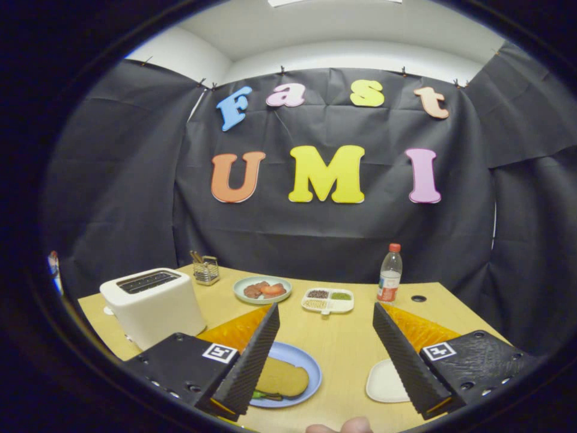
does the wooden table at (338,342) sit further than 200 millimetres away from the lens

yes

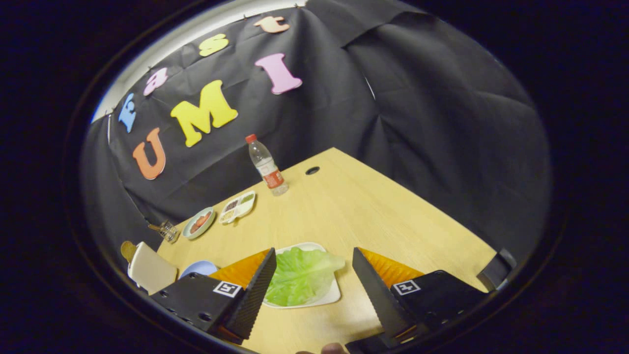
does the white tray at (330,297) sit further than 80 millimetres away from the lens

yes

